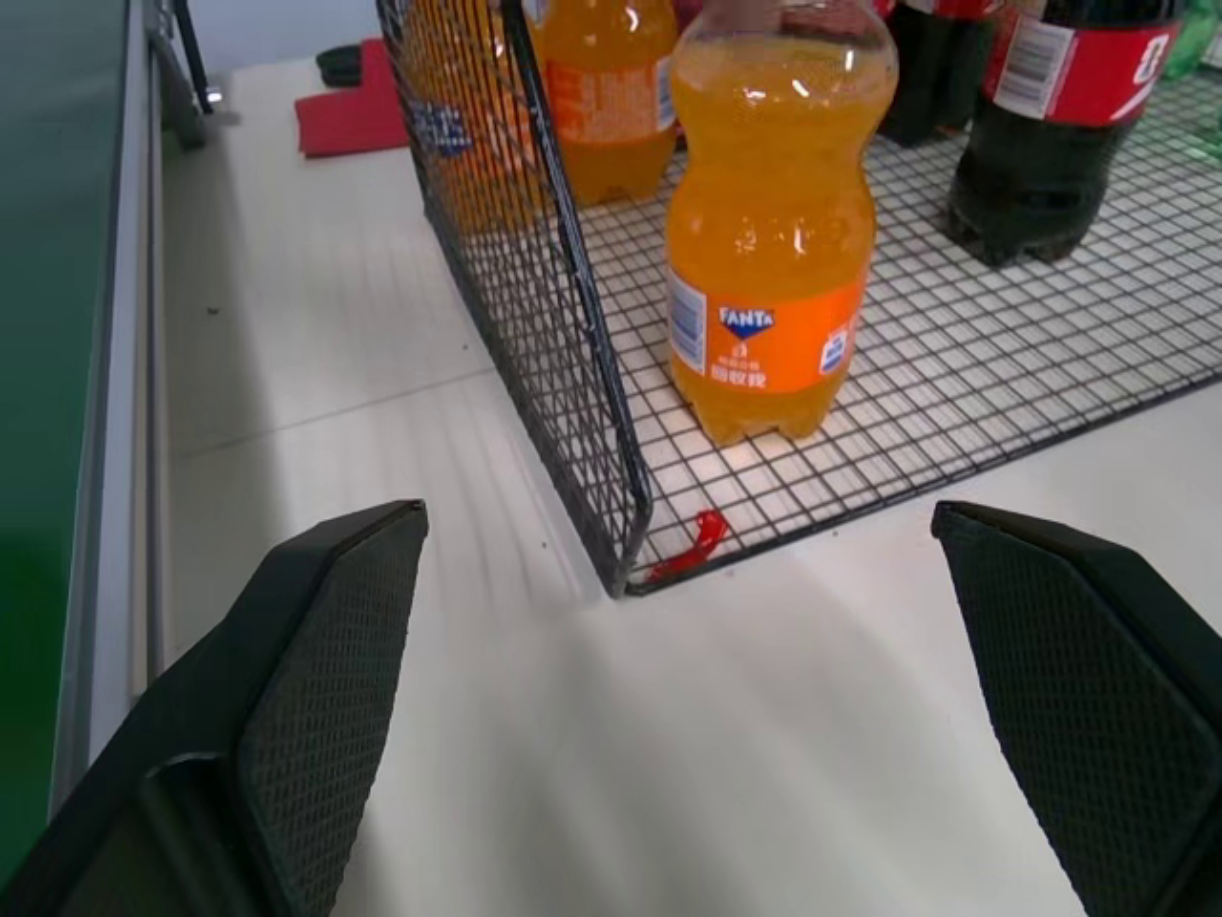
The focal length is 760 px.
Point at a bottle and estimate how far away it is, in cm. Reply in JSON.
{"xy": [783, 104], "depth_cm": 18.3}
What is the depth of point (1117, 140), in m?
0.29
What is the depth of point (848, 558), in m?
0.23
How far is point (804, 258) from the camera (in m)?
0.21
